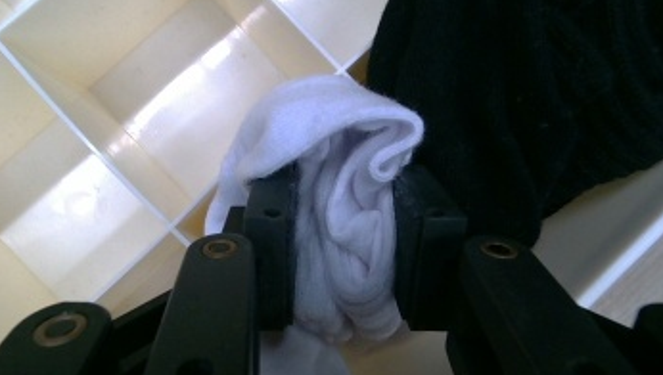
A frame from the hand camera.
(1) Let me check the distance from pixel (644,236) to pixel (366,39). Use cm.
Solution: 10.6 cm
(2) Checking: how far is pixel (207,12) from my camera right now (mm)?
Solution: 147 mm
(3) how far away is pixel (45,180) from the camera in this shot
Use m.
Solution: 0.139 m
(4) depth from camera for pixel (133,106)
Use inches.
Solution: 5.6 in
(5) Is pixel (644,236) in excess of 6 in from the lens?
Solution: no
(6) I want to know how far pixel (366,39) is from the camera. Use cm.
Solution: 15.3 cm
